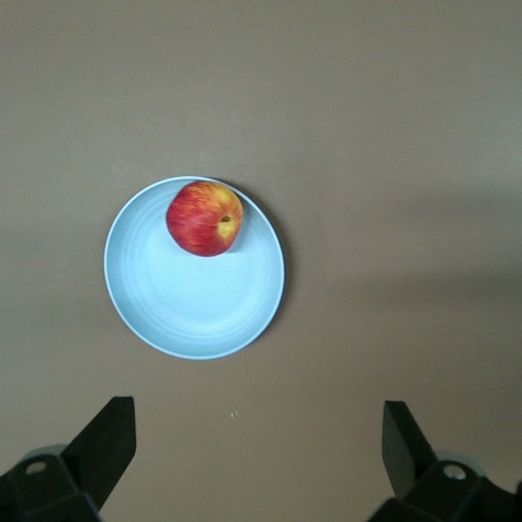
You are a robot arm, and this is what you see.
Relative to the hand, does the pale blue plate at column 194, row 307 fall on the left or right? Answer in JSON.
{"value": "left"}
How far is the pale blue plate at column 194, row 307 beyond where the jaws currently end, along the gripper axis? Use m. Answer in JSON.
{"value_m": 0.312}
